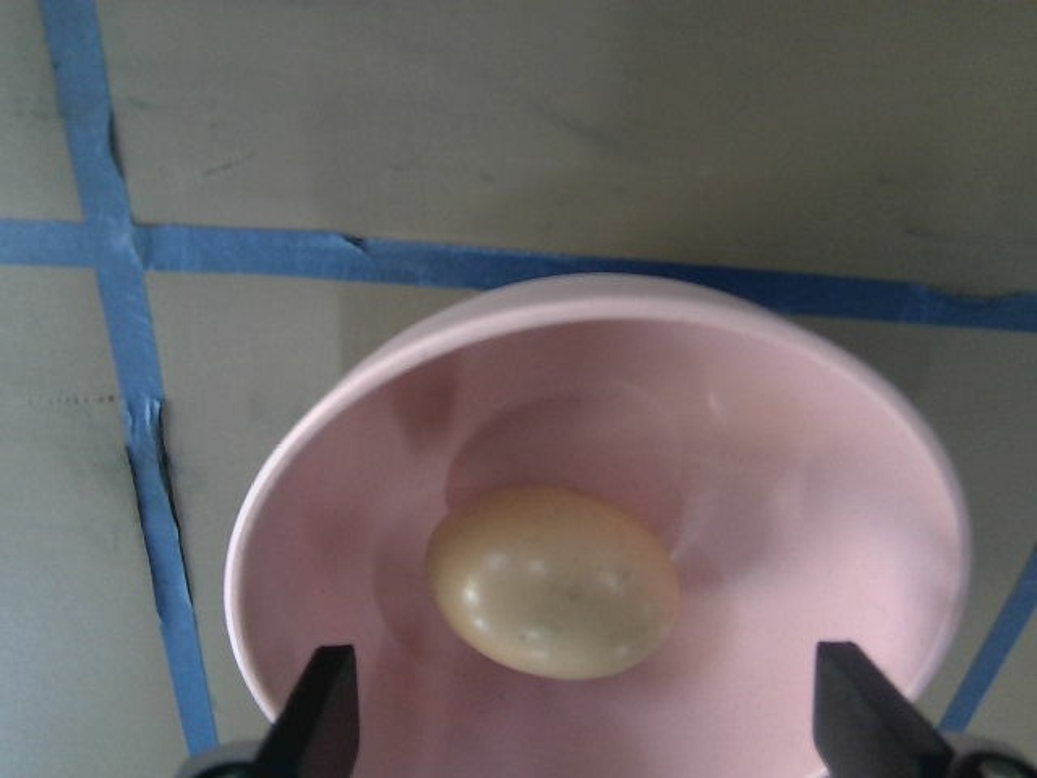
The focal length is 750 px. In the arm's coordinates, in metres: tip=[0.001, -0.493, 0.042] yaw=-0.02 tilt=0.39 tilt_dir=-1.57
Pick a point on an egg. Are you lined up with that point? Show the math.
Egg: at (553, 582)
Going straight down, the gripper lands at: (579, 646)
Gap right in the picture ≈ -0.005 m
Gap up in the picture ≈ 0.015 m
Picture right, in the arm's axes = (cos(yaw), sin(yaw)) = (cos(-0.02), sin(-0.02)) = (1.000, -0.020)
Picture up, in the arm's axes = (-sin(yaw), cos(yaw)) = (0.020, 1.000)
Move = gap right · picture right + gap up · picture up = -0.005 · (1.000, -0.020) + 0.015 · (0.020, 1.000) = (-0.005, 0.015) m
Target = tip + move = (0.001, -0.493) + (-0.005, 0.015) = (-0.004, -0.478) m
Distance to move = √((-0.005)² + 0.015²) = 0.016 m
Lined up (within 0.02 m)? 0.016 < 0.02, so yes
